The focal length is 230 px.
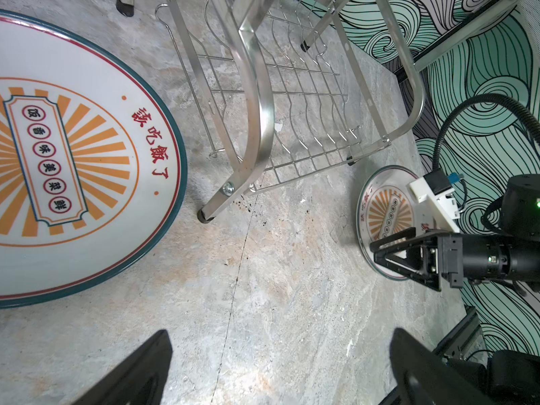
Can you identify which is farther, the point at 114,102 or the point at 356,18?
the point at 356,18

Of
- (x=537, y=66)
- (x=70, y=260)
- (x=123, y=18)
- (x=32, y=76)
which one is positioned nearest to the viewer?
(x=70, y=260)

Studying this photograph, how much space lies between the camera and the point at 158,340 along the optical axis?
0.086 m

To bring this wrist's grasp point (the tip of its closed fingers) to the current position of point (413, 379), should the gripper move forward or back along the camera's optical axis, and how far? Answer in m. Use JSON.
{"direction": "back", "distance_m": 0.018}

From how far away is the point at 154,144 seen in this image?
0.225m

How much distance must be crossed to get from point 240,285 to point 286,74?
333 mm

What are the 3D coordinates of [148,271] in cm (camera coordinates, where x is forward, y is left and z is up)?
(20.4, 10.6, -5.7)

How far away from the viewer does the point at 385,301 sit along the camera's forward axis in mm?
385

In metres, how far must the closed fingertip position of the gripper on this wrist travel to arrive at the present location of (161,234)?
0.142

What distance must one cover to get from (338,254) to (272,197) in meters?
0.138

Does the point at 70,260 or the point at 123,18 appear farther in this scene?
the point at 123,18

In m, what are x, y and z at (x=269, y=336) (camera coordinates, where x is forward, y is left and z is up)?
(0.250, -0.001, -0.139)

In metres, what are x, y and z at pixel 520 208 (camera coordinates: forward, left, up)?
(0.241, -0.282, -0.006)

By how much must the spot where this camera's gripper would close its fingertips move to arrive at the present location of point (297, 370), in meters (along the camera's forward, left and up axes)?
(0.164, -0.028, -0.128)

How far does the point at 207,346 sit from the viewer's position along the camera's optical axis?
0.212m

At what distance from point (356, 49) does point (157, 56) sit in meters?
0.550

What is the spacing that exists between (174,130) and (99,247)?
11.5 centimetres

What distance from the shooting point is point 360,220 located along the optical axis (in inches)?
15.40

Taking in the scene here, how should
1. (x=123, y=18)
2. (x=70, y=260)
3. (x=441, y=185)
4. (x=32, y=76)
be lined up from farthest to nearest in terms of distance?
(x=441, y=185)
(x=123, y=18)
(x=32, y=76)
(x=70, y=260)

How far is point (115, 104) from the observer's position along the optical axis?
218 millimetres

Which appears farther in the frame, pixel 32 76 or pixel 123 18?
pixel 123 18

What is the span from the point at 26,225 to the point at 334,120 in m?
0.441

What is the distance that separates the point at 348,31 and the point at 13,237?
761 millimetres

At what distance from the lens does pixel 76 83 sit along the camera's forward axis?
0.677 ft

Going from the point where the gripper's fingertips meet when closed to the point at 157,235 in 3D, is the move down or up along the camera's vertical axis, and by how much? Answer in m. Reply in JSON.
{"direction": "up", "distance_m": 0.027}

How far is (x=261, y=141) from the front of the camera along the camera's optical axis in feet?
0.448

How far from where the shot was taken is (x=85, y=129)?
0.664 ft
